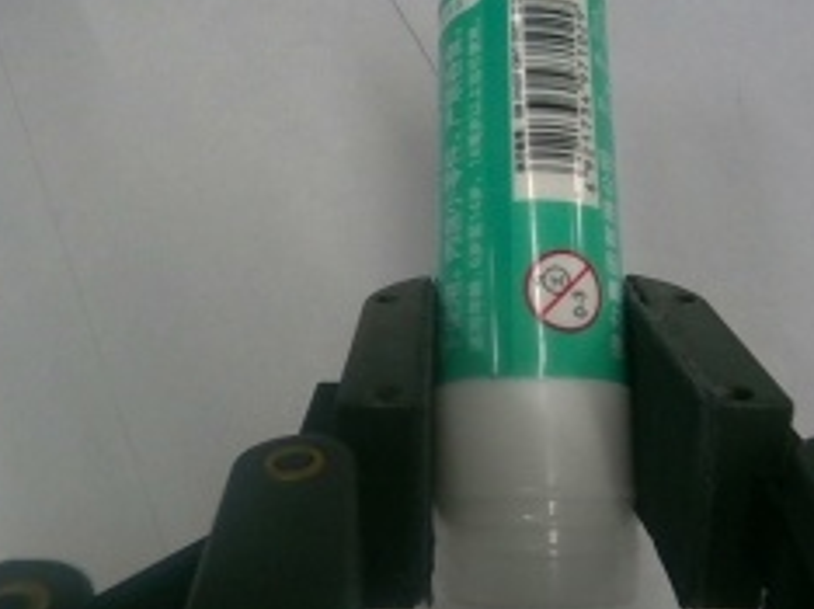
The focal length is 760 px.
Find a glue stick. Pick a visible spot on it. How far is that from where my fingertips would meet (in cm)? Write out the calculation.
Where the fingertips would meet: at (521, 342), depth ≈ 11.2 cm
Glue stick: at (530, 394), depth ≈ 7.5 cm
Ahead = object depth − fingertip depth = 7.5 − 11.2 = -3.7 cm
Right of the fingertips ≈ -0.2 cm
Down from the fingertips ≈ 0.3 cm
Total distance = √(ahead² + right² + down²) = √((-3.7)² + (-0.2)² + 0.3²) = 3.7 cm
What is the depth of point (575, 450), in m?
0.074
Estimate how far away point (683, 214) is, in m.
0.155
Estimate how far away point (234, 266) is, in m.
0.162
